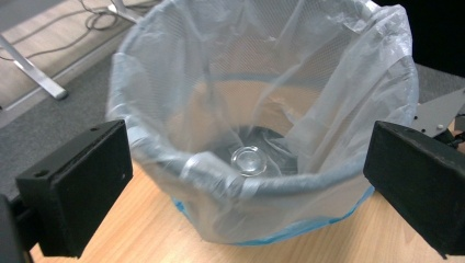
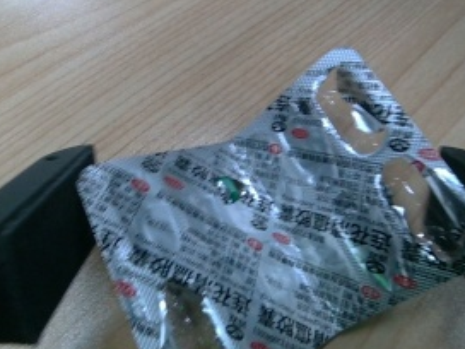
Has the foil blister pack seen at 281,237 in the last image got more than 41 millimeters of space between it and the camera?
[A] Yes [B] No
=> [A] Yes
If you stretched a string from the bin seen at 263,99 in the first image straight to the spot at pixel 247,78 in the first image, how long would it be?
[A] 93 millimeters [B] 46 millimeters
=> [B] 46 millimeters
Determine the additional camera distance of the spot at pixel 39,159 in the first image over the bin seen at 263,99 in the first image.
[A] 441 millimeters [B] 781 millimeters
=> [B] 781 millimeters
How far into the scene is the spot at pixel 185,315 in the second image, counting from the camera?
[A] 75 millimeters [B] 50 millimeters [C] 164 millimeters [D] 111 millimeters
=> [A] 75 millimeters
